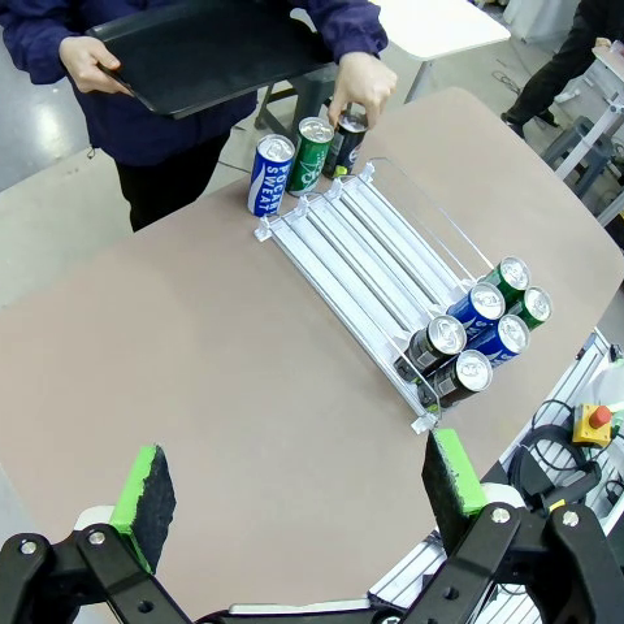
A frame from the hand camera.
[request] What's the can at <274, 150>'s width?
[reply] 4.8 centimetres
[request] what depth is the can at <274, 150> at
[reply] 61.2 centimetres
